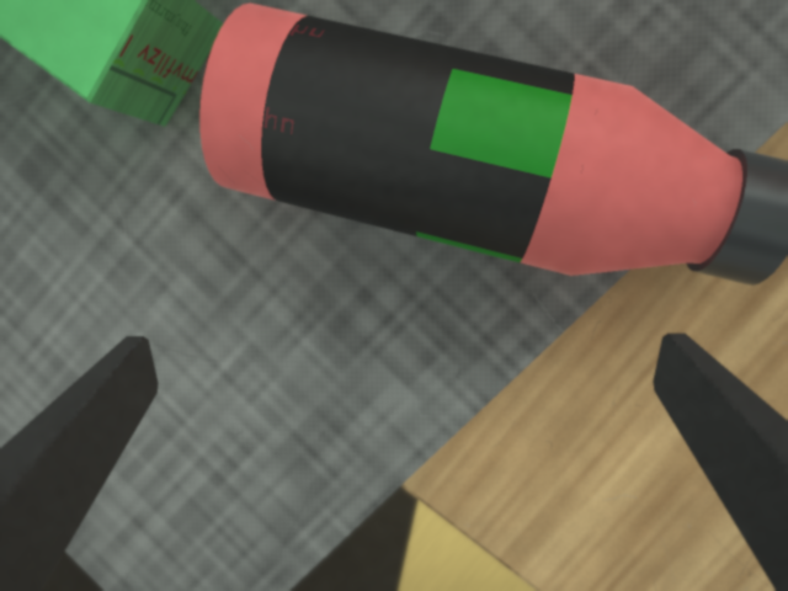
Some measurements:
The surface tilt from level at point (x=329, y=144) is 18 degrees.
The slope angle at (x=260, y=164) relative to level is 42 degrees.
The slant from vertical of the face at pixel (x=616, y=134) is 69 degrees.
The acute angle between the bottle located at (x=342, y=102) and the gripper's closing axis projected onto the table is 14 degrees.
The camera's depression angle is 80 degrees.
